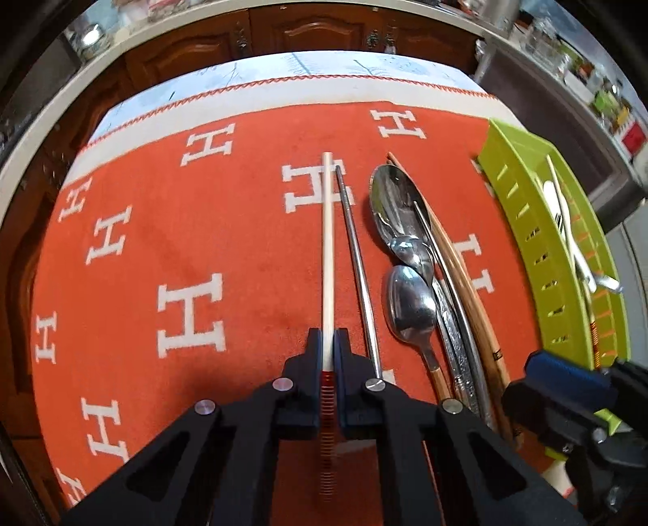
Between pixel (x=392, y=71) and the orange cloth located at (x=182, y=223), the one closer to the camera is the orange cloth located at (x=182, y=223).
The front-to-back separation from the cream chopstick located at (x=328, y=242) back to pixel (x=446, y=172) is 3.2 cm.
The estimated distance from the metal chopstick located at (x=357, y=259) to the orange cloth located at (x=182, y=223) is 12.0 cm.
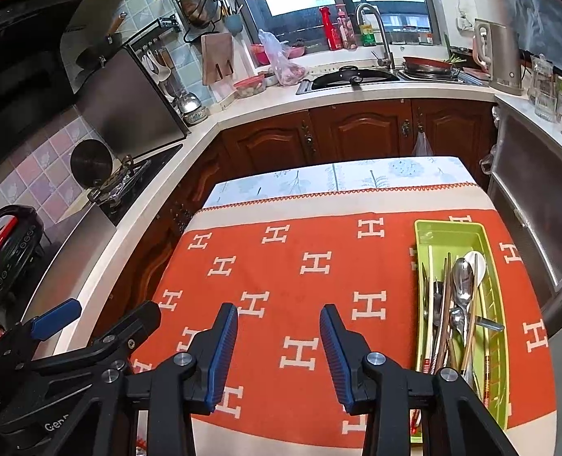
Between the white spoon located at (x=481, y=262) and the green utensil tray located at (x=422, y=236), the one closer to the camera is the white spoon.
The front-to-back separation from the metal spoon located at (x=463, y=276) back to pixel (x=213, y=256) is 22.1 cm.
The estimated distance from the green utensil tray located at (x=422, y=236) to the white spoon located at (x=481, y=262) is 10.6 cm.
